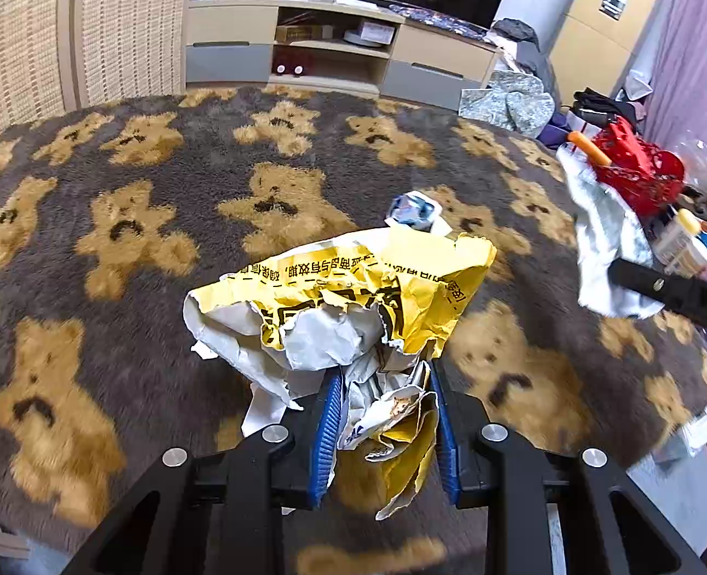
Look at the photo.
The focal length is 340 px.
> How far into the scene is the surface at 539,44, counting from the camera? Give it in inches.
Around 54.1 in.
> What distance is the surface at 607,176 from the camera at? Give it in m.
Around 0.435 m.
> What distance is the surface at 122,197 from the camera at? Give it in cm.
Around 24.3 cm.
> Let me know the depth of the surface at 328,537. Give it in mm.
Around 133 mm.
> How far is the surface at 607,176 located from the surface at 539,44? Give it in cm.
Around 169.2 cm.
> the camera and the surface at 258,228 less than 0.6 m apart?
Yep.
